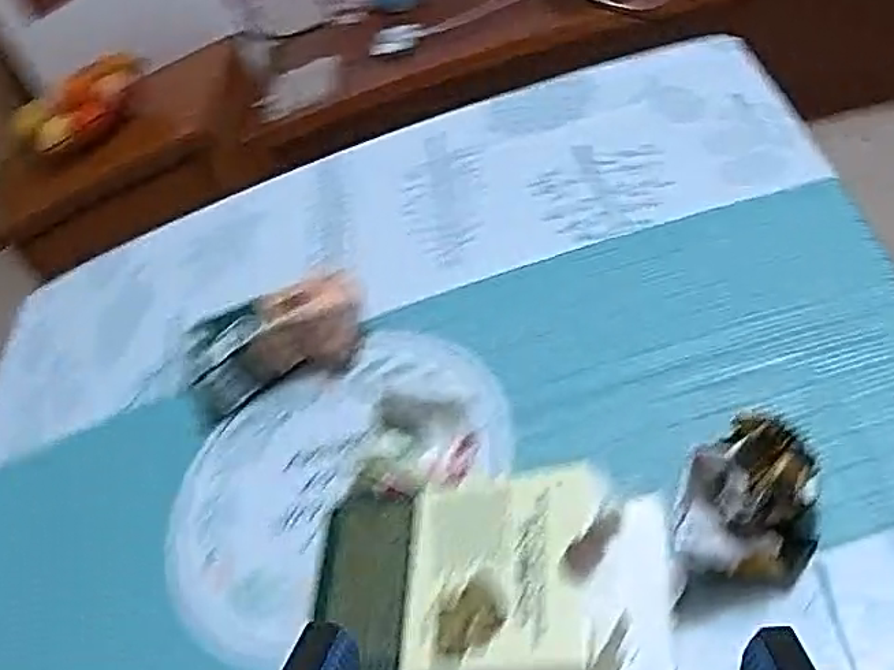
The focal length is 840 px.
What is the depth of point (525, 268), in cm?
52.9
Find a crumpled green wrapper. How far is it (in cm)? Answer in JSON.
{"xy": [417, 447], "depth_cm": 45.2}
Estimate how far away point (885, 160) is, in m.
1.579
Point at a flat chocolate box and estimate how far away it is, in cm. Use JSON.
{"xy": [499, 584], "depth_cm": 36.5}
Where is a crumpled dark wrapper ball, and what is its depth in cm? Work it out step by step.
Position in the image: (752, 495)
Edge pixels: (745, 413), (745, 583)
Size in pixels = 583 − 413 = 170 px
True size ≈ 7.5 cm
Depth = focal length × true size / size in pixels = 840 × 7.5 / 170 = 37.1 cm
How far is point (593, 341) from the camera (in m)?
0.482
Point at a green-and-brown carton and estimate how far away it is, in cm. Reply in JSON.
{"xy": [274, 331], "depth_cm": 49.8}
